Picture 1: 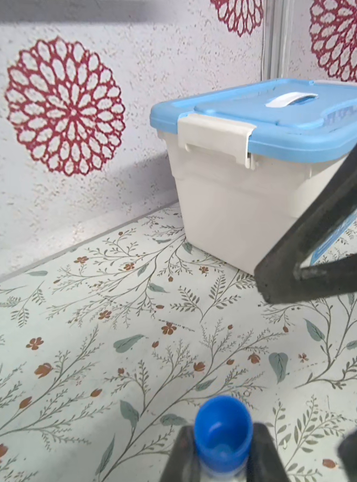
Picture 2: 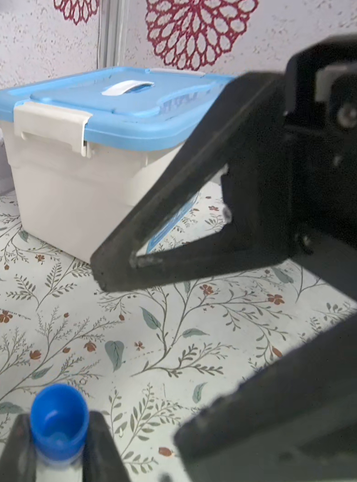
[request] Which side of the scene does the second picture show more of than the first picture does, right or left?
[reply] Right.
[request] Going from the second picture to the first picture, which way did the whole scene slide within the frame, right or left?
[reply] Right.
